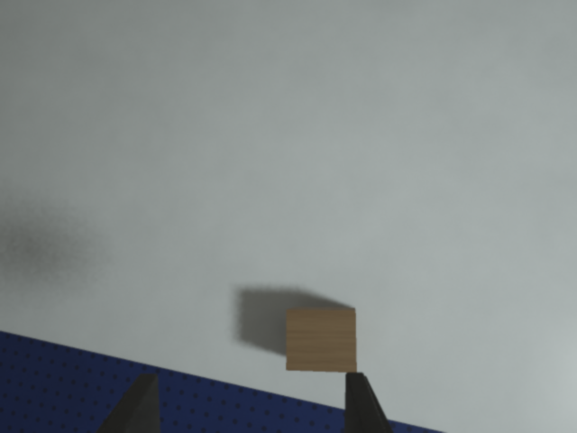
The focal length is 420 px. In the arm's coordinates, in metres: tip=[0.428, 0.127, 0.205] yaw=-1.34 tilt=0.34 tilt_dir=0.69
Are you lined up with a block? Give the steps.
Block: at (321, 339)
Spot straight below the gripper: (300, 347)
Gap right in the image ≈ 0.014 m
Gap up in the image ≈ 0.006 m
Image right, in the arm's axes = (cos(yaw), sin(yaw)) = (cos(-1.34), sin(-1.34)) = (0.229, -0.973)
Image up, in the arm's axes = (-sin(yaw), cos(yaw)) = (0.973, 0.229)
Move = gap right × image right + gap up × image up = 0.014 × (0.229, -0.973) + 0.006 × (0.973, 0.229) = (0.009, -0.012) m
Goal = tip + move = (0.428, 0.127) + (0.009, -0.012) = (0.437, 0.115) m
Distance to move = √(0.009² + (-0.012)²) = 0.015 m
Lined up (within 0.02 m)? 0.015 < 0.02, so yes
